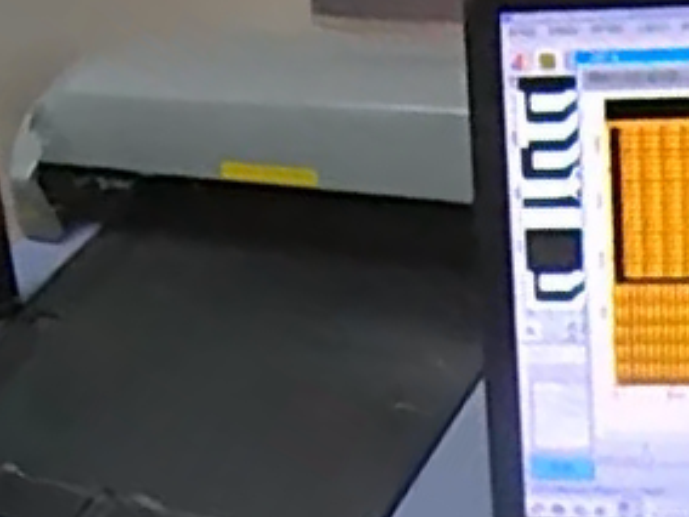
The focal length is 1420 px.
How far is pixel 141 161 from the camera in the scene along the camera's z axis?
2150mm

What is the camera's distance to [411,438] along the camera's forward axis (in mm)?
1578

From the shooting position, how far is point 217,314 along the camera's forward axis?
5.849 ft

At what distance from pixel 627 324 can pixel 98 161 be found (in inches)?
59.95

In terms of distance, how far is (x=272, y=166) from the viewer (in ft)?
6.810

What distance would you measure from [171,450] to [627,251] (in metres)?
1.084

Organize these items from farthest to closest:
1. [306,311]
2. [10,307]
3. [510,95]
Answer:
[10,307] > [306,311] > [510,95]

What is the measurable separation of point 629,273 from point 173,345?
114.0 cm

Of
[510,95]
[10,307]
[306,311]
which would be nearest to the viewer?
[510,95]

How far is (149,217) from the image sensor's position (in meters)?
2.208

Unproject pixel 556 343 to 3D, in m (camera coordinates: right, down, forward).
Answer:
(0.110, 0.044, 0.730)

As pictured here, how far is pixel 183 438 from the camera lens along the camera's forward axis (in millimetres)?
1707

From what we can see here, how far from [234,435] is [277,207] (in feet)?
1.943

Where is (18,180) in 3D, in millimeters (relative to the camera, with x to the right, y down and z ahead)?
(-469, -113, 2133)

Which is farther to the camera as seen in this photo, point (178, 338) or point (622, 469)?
point (178, 338)

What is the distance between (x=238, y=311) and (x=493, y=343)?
1042 mm

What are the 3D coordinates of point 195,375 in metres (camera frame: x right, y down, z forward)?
(-0.178, 0.140, 1.750)

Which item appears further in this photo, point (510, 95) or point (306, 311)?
point (306, 311)

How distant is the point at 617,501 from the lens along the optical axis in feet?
2.434

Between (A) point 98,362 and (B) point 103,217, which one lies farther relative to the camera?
(B) point 103,217

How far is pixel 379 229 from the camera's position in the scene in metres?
2.138

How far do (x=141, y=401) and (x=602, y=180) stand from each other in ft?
3.764

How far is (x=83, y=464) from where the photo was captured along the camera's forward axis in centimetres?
174.1
